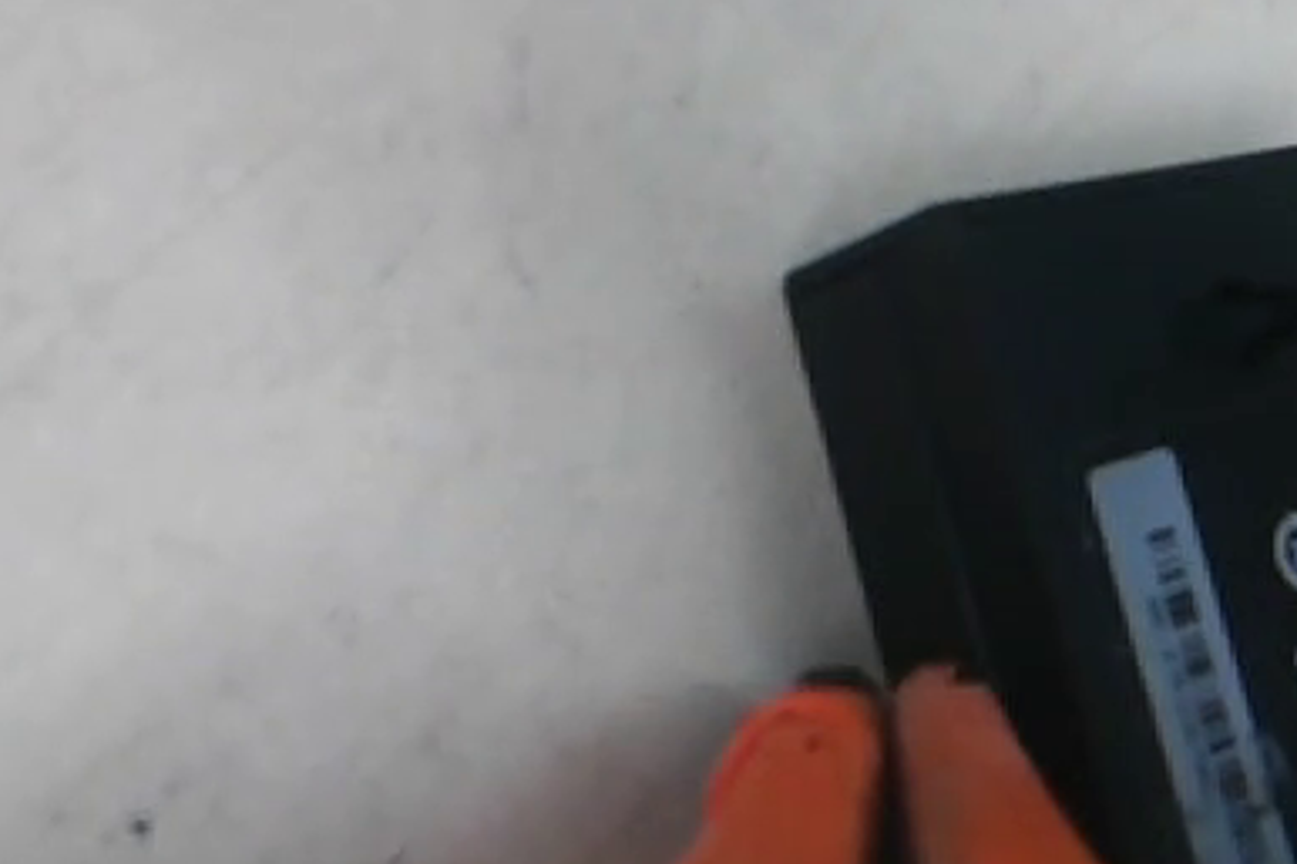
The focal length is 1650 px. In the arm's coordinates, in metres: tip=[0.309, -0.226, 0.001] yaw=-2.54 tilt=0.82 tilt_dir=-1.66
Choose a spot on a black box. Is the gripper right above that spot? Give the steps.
Black box: pixel (1164, 475)
Spot straight below the gripper: (902, 790)
Gap right in the picture ≈ 0.010 m
Gap up in the picture ≈ 0.021 m
Picture right, in the arm's axes = (cos(yaw), sin(yaw)) = (cos(-2.54), sin(-2.54)) = (-0.824, -0.566)
Picture up, in the arm's axes = (-sin(yaw), cos(yaw)) = (0.566, -0.824)
Move = gap right × picture right + gap up × picture up = 0.010 × (-0.824, -0.566) + 0.021 × (0.566, -0.824) = (0.004, -0.023) m
Target = tip + move = (0.309, -0.226) + (0.004, -0.023) = (0.313, -0.249) m
Length of the move = √(0.004² + (-0.023)²) = 0.023 m
Lined up (within 0.02 m)? 0.023 ≥ 0.02, so no
